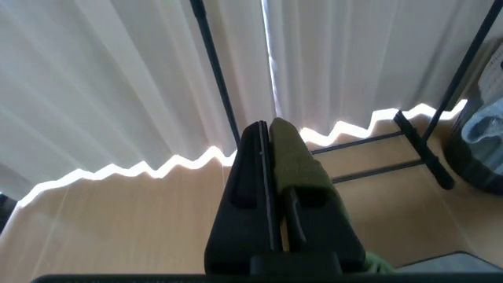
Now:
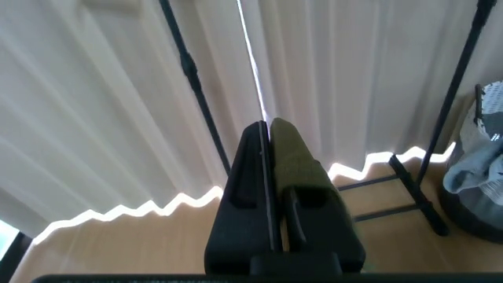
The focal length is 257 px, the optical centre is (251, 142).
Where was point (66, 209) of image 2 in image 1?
[54, 170]
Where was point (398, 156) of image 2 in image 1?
[404, 112]
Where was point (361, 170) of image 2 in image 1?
[366, 127]
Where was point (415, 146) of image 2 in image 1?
[422, 103]
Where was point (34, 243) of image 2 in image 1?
[19, 205]
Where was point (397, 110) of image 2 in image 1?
[410, 60]
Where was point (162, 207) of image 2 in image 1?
[155, 168]
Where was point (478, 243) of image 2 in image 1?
[483, 196]
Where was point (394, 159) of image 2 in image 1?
[400, 116]
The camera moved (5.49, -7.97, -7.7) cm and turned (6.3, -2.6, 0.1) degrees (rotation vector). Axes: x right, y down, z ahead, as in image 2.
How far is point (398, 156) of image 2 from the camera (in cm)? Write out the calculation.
Same point in image 1: (404, 112)
Lens distortion: small
Corrected for the turn = (404, 112) rotated by (-6.3, 2.6, -0.1) degrees = (419, 140)
Disparity in x = 419 - 398 = 21 px
Pixels from centre = 419 - 251 = 168 px
Depth = (focal length * move right - pixels from centre * move ahead) / disparity = (257 * 5.49 - 168 * (-7.7)) / 21 = (1410.93 - (-1293.6)) / 21 = 2704.53 / 21 = 128.8 cm
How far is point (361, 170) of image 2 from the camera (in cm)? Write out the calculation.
Same point in image 1: (366, 127)
Lens distortion: small
Corrected for the turn = (366, 127) rotated by (-6.3, 2.6, -0.1) degrees = (380, 155)
Disparity in x = 380 - 361 = 19 px
Pixels from centre = 380 - 251 = 129 px
Depth = (focal length * move right - pixels from centre * move ahead) / disparity = (257 * 5.49 - 129 * (-7.7)) / 19 = (1410.93 - (-993.3)) / 19 = 2404.23 / 19 = 126.5 cm
